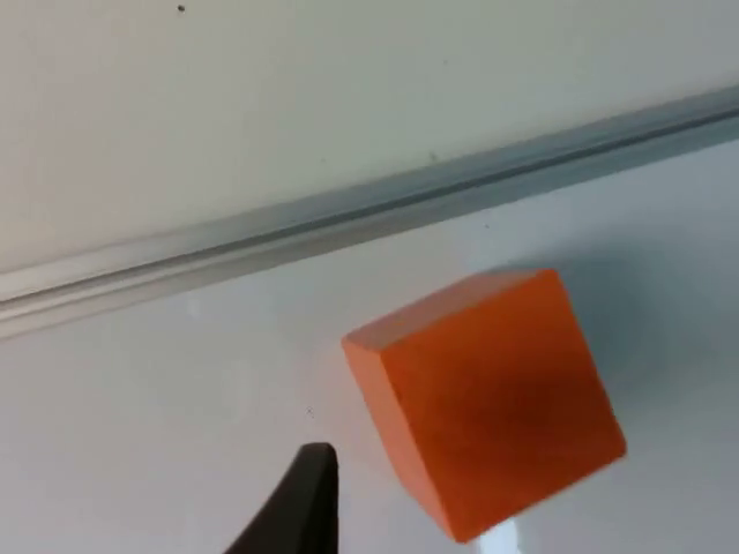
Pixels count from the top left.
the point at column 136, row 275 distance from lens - 207 millimeters
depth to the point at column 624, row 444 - 178 millimeters
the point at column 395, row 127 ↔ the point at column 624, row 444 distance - 121 millimeters
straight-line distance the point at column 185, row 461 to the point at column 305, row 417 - 37 millimeters
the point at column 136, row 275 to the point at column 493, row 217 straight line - 114 millimeters
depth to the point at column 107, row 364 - 205 millimeters
